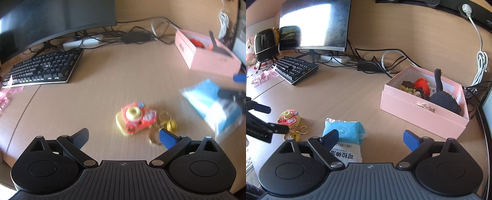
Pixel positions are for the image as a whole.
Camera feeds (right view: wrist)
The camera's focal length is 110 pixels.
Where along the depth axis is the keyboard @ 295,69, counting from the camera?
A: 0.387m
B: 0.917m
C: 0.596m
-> A
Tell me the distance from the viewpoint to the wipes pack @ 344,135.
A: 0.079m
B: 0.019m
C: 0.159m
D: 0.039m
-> C
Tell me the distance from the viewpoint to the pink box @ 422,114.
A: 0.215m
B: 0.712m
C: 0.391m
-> A
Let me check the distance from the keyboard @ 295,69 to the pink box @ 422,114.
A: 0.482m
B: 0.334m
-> A
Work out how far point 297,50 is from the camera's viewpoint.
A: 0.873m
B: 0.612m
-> B
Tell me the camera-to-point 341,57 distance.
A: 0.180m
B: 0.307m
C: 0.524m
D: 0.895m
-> C
